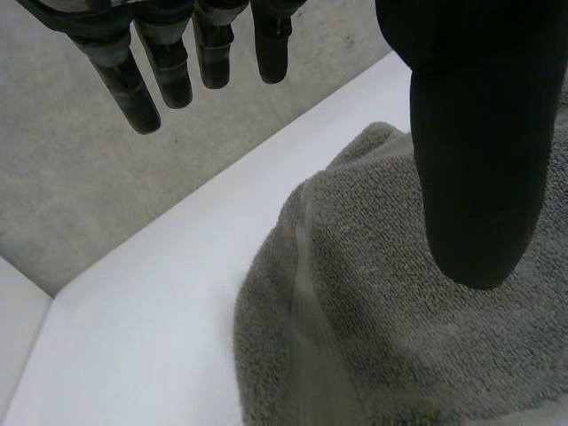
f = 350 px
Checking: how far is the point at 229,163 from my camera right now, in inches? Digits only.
27.9
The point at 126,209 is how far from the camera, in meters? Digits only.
0.657
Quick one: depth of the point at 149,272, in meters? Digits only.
0.514
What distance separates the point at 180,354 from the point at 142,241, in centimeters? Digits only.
33.0
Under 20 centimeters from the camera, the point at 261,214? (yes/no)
No
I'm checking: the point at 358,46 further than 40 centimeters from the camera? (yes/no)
Yes
